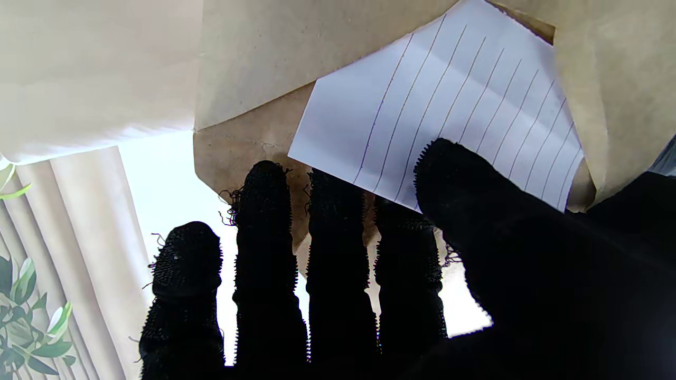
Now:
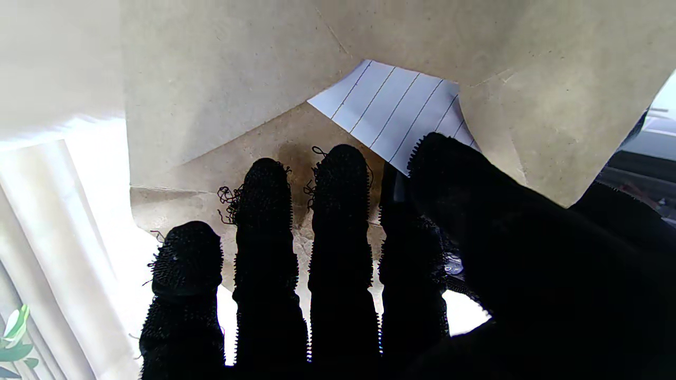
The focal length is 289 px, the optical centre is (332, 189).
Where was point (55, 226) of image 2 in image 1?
[102, 227]
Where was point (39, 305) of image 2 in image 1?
[81, 303]
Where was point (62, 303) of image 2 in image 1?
[101, 303]
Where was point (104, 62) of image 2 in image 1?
[157, 75]
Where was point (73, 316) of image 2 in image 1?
[110, 316]
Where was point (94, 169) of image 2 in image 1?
[141, 174]
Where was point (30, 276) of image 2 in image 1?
[75, 274]
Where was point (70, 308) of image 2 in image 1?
[109, 308]
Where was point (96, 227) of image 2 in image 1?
[138, 230]
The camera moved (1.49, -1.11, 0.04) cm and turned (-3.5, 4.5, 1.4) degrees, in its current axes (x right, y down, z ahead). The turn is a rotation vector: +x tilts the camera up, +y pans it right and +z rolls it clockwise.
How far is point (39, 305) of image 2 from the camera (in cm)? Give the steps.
In image 1: (81, 303)
Lens distortion: too large to triangulate
Depth: about 39.7 cm
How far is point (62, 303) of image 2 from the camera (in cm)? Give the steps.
In image 1: (101, 303)
Lens distortion: small
Corrected for the turn = (101, 303) rotated by (3.5, -4.5, -1.4) degrees = (70, 296)
Parallax in x = 70 - 62 = 8 px, too small to triangulate
Depth: about 40.7 cm
